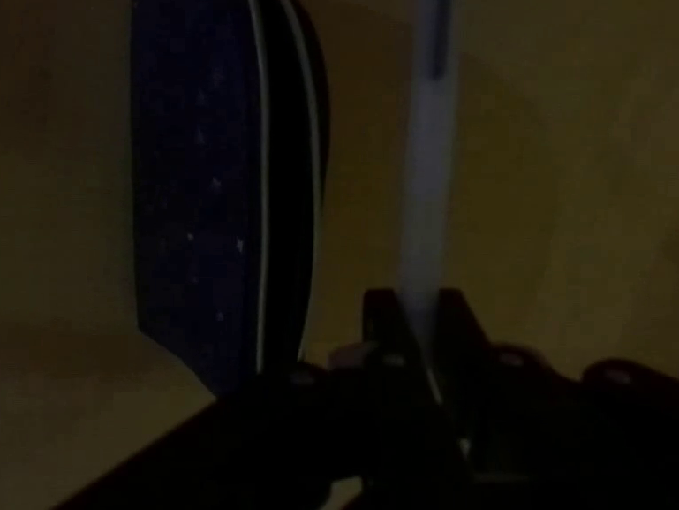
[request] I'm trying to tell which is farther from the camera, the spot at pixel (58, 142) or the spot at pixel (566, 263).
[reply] the spot at pixel (566, 263)
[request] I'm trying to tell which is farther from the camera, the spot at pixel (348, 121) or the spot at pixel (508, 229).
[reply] the spot at pixel (508, 229)
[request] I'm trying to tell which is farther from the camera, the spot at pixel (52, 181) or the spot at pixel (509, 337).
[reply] the spot at pixel (509, 337)
